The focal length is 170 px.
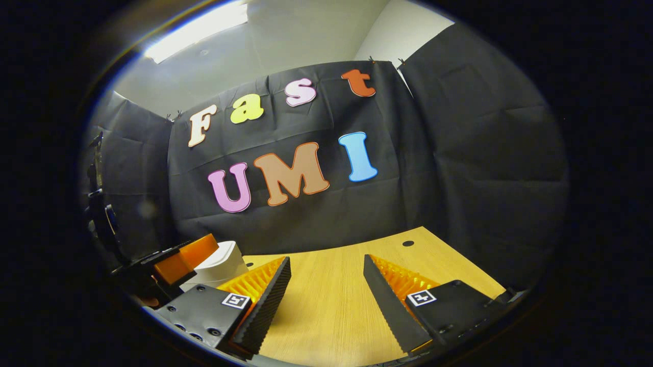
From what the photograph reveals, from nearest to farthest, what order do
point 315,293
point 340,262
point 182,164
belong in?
point 315,293 → point 340,262 → point 182,164

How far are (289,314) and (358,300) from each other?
0.709ft

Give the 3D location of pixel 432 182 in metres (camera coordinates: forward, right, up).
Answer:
(0.862, 0.668, 0.122)

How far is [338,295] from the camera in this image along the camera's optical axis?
45.8 cm

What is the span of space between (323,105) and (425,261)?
1041 mm

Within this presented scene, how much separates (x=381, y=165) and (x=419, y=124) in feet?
1.497

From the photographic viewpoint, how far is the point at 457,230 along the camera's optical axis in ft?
2.663

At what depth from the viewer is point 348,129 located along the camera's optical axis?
0.874m

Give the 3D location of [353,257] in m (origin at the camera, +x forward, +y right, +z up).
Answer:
(0.708, 0.138, -0.296)

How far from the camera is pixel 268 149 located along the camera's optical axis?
0.864m

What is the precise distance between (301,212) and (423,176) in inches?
29.46

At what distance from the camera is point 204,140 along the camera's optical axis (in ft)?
2.811

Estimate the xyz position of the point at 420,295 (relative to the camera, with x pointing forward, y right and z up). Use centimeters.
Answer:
(6.7, 5.5, -6.1)

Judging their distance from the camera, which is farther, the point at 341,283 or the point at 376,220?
the point at 376,220

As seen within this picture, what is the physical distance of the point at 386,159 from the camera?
34.02 inches

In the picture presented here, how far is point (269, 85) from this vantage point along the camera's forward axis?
2.804 feet

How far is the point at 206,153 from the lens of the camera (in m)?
0.861

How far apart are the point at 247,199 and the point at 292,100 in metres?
0.740

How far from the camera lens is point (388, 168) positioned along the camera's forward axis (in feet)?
2.838

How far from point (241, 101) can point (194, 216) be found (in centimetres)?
95.4

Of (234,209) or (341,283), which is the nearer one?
(341,283)

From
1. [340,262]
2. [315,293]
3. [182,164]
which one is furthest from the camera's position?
[182,164]

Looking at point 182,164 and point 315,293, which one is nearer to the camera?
point 315,293
